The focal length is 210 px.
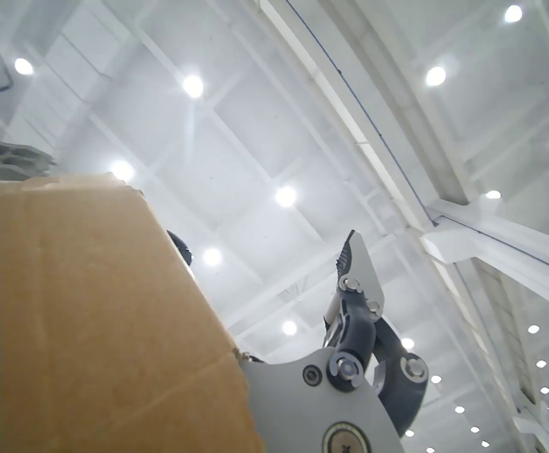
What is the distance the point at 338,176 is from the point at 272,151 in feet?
6.897

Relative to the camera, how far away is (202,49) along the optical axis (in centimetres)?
547.7

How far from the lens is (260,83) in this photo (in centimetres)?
565.5

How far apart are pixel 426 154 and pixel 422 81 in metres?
1.658

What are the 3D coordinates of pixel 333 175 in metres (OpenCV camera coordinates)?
(2.000, -1.701, 6.095)

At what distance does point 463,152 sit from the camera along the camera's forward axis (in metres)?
4.920

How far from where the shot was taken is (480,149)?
484.5 cm

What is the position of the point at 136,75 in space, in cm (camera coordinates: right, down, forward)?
(-389.5, -465.7, 575.8)

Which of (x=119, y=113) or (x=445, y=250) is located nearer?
(x=445, y=250)

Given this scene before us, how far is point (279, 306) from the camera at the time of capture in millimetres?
7488

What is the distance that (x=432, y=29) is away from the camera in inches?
160.85

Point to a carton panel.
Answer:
[86, 321]

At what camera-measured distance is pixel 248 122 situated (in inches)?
237.89

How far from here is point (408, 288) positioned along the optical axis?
20.907 feet

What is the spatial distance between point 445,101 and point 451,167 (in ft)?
5.746

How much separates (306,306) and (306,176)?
4437 millimetres

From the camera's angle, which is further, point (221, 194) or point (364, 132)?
point (221, 194)
